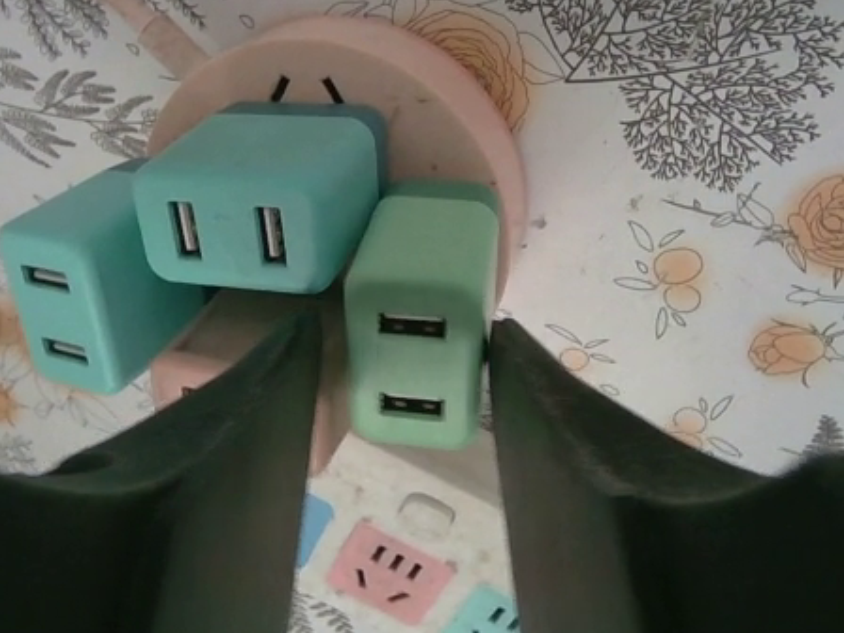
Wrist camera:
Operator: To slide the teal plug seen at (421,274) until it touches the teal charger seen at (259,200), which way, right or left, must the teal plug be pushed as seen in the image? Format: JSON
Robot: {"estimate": "left"}
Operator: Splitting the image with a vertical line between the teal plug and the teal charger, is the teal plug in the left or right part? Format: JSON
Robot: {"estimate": "right"}
